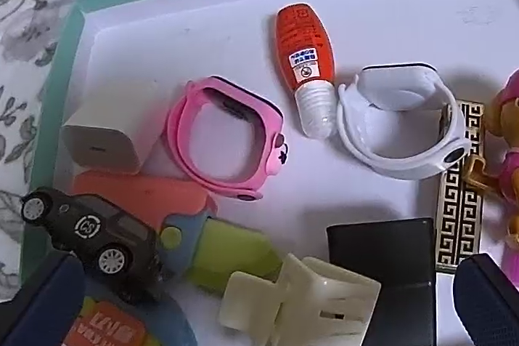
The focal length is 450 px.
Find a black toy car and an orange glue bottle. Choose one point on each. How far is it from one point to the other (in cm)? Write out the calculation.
Black toy car: at (109, 240), depth ≈ 15.5 cm
Orange glue bottle: at (303, 43), depth ≈ 22.0 cm
Offset across the image ≈ 11.3 cm
Depth offset = 22.0 - 15.5 = 6.5 cm
Distance = √(offset across the image² + depth offset²) = √(11.3² + 6.5²) = 13.0 cm
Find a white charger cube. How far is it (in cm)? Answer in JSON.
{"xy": [113, 131], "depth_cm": 19.0}
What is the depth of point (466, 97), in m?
0.213
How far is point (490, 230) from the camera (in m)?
0.179
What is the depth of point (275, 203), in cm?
20.2
